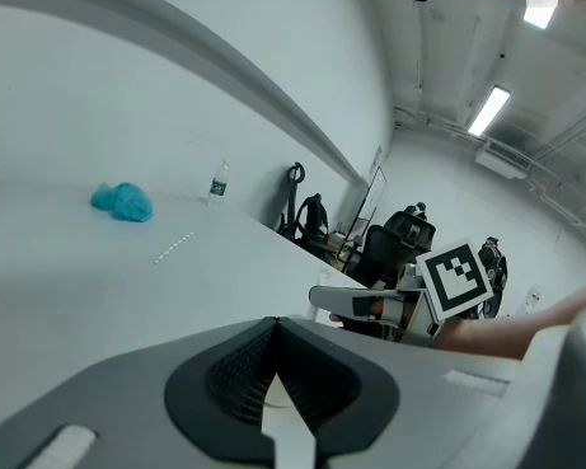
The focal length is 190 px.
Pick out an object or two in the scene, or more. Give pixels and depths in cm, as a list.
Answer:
- crumpled blue cloth (123, 201): 38.1 cm

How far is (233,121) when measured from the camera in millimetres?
979

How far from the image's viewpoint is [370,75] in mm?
1803

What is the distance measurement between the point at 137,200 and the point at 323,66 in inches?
59.37

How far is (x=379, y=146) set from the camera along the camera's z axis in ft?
10.69

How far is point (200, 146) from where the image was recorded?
35.24 inches

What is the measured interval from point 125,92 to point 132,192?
50.3cm

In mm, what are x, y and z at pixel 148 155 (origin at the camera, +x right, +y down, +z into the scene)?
(-654, -361, 693)

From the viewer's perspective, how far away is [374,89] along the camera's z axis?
204.1cm

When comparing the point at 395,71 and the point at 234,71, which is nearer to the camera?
the point at 234,71

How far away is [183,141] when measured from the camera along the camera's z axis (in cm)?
80.6

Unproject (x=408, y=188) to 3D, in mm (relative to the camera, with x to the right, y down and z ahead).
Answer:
(2468, -952, 3755)

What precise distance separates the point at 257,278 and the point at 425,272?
1.162 ft

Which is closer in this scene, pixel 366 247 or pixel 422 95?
pixel 366 247

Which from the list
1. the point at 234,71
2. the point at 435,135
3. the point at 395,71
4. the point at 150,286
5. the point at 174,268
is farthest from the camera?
the point at 435,135

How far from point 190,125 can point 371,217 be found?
3941 mm

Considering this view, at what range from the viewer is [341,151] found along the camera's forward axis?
2.01m

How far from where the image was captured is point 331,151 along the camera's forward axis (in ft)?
6.96
